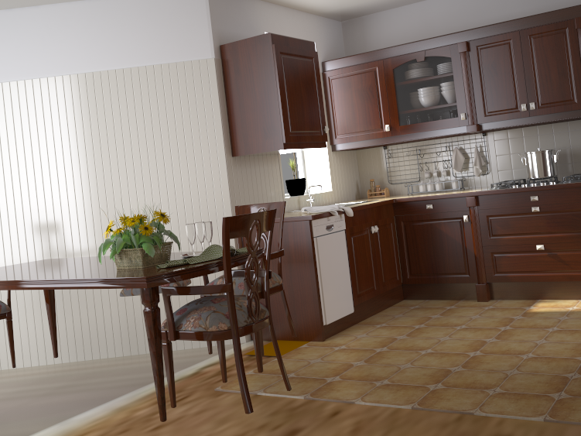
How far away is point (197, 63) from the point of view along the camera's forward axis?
463cm

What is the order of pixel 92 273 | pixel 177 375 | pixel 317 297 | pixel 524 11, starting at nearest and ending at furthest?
pixel 92 273 → pixel 177 375 → pixel 317 297 → pixel 524 11

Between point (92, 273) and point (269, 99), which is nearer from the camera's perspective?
point (92, 273)

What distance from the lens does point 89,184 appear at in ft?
15.4

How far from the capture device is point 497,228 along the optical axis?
4991 mm

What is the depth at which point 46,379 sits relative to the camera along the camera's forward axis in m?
4.39

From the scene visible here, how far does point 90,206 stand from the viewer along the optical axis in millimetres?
4706

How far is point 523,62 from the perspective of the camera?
4869 millimetres

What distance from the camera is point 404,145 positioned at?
5941 millimetres

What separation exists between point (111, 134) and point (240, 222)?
237 centimetres

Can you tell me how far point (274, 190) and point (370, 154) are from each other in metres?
1.38

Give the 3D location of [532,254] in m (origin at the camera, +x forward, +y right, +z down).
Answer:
(4.88, 1.73, 0.26)

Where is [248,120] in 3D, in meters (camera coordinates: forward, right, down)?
(4.61, -0.28, -0.66)

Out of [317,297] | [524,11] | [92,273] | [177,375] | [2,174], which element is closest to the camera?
[92,273]

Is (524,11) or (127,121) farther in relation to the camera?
(524,11)

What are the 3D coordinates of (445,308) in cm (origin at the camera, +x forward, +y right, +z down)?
(500, 112, 65)

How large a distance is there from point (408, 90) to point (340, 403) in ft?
9.58

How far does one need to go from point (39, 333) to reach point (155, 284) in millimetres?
2559

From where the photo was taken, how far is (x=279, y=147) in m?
4.50

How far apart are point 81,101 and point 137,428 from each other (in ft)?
7.79

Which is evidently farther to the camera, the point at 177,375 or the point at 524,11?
the point at 524,11

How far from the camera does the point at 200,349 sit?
468 centimetres

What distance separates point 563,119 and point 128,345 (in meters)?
3.40
